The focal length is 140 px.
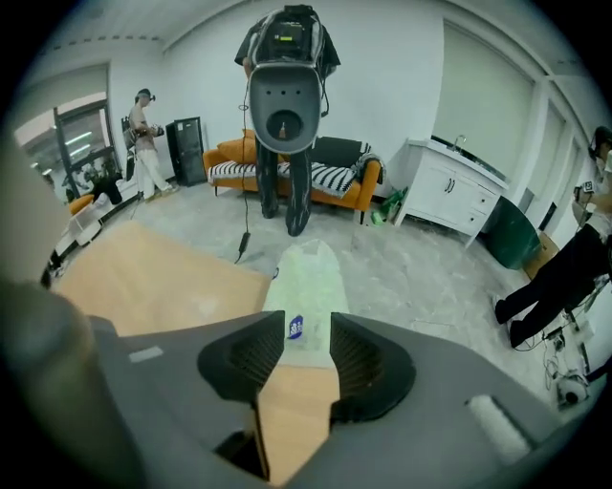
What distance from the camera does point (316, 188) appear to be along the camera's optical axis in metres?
1.039

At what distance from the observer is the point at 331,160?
134.4 cm

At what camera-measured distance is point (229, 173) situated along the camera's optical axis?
119.0cm

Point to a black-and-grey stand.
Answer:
(285, 95)

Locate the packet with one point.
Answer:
[309, 282]

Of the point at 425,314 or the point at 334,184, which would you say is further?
the point at 334,184

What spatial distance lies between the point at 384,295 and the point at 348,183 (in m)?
0.763

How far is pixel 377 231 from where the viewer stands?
3.714 feet

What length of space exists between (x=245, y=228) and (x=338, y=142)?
1215mm

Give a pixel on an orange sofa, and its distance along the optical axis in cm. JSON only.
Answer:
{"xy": [230, 159], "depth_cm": 112.5}

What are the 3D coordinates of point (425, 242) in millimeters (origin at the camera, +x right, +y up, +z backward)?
(1041, 1, -1069)

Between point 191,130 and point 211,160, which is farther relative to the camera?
point 191,130

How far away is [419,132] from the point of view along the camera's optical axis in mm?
992

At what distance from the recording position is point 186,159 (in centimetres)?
161.3

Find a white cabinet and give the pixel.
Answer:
(460,192)

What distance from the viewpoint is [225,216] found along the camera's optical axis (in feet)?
3.886

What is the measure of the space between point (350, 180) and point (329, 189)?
0.169m

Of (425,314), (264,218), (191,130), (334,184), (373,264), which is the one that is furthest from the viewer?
(191,130)

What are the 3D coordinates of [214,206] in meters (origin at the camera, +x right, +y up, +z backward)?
(-0.942, 0.363, -1.318)

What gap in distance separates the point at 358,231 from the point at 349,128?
1066 mm

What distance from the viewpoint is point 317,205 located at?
1.398m
